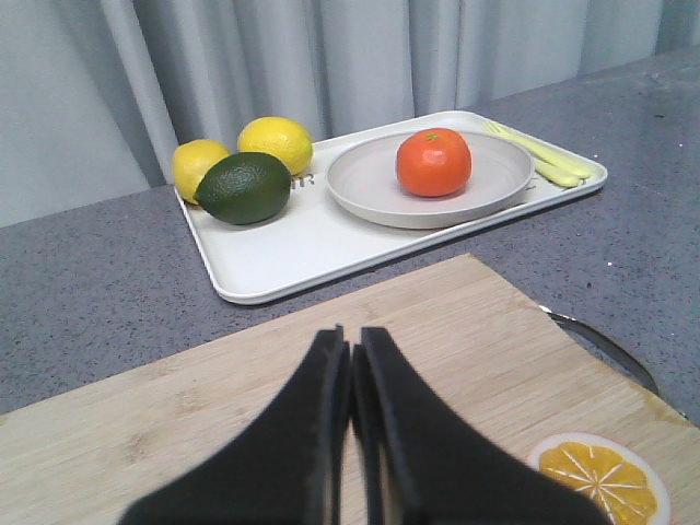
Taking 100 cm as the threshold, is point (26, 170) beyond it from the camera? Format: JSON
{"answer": false}
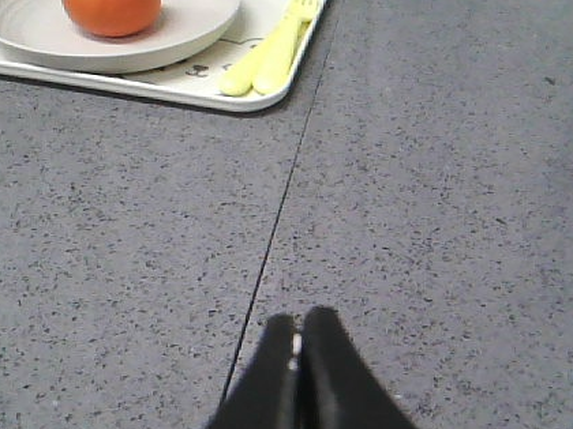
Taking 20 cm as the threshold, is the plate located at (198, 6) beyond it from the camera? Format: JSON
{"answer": true}
